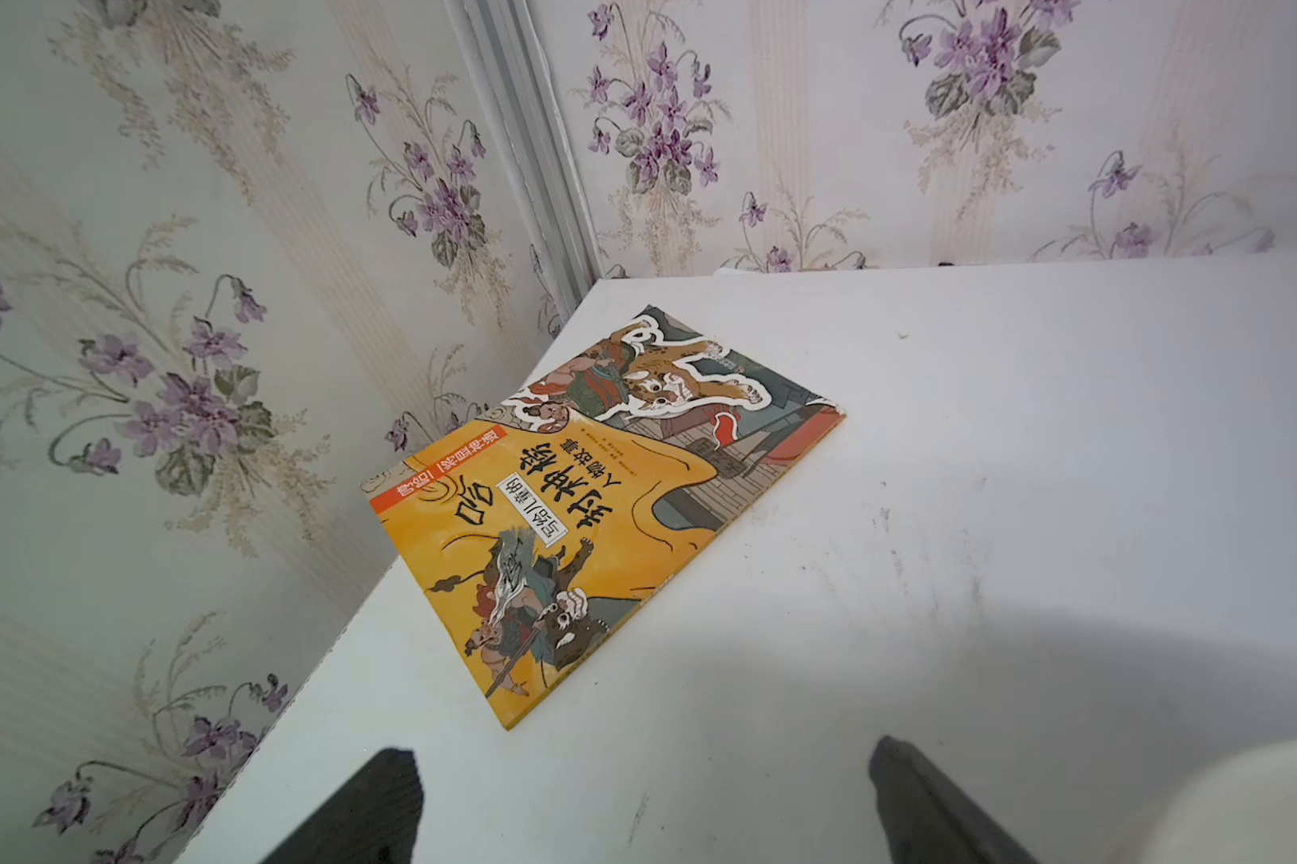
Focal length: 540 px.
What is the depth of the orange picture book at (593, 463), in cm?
31.5
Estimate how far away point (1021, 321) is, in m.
0.323
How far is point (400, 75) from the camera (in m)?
0.355
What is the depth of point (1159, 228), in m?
0.350
